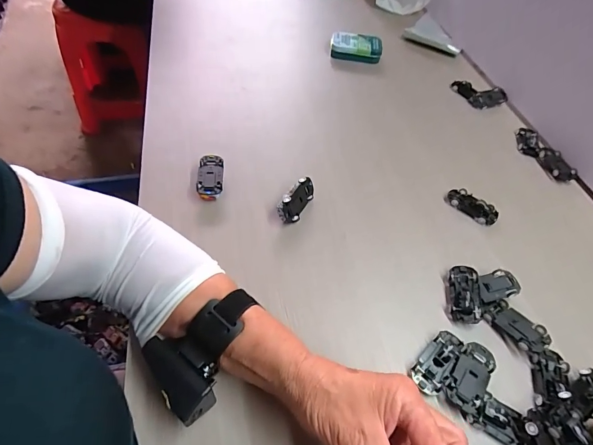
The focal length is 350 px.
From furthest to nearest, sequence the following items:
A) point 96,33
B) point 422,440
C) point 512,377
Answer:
1. point 96,33
2. point 512,377
3. point 422,440

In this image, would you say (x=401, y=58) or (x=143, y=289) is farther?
(x=401, y=58)

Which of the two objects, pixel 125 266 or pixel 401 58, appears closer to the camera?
pixel 125 266

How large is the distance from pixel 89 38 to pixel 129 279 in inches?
51.46

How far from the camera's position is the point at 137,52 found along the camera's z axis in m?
1.261

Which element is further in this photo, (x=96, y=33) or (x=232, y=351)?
(x=96, y=33)

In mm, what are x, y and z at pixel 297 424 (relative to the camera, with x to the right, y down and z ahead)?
(1, 167, 293)

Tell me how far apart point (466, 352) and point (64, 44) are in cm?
154.1

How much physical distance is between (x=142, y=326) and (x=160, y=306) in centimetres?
3.3

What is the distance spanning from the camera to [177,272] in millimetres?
292

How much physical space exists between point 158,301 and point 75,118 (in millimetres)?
1515

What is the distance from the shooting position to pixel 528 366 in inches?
13.38

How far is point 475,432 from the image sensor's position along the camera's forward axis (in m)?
0.304

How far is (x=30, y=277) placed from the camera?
9.09 inches

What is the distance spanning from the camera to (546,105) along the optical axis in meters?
0.872

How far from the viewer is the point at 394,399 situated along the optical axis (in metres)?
0.235

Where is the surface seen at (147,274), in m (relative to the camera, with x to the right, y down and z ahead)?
(-0.122, 0.042, 0.291)

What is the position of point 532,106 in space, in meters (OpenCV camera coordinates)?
(0.586, -0.289, 0.878)

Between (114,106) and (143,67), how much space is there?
0.626 feet

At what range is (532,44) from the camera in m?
0.784

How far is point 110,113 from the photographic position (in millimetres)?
1371

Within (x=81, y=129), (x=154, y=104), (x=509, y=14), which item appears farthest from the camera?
(x=81, y=129)

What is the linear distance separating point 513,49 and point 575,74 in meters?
0.156
